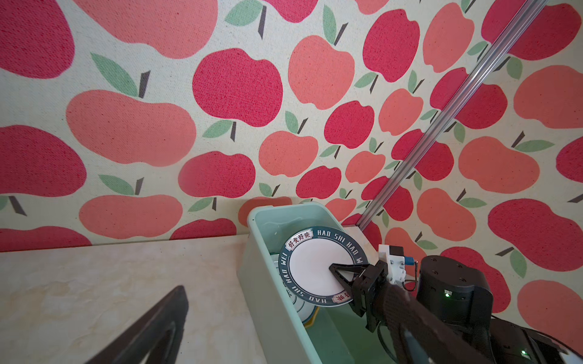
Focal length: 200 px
1. How far ahead, along the approach direction, is the lettered-rim plate located at [332, 234] from the gripper fingers?
[a] 0.56 m
[b] 0.31 m
[b]
2. Is the lettered plate located at [318, 247] on the gripper's right or left side?
[a] right
[b] left
[a]
3. Would you say the lettered-rim plate located at [332, 234] is left or right of the gripper?
[a] right
[b] left
[a]
4. I need the approach-axis distance from the fingertips to the lettered plate located at [318, 247].
[a] 0.28 m
[b] 0.19 m
[a]
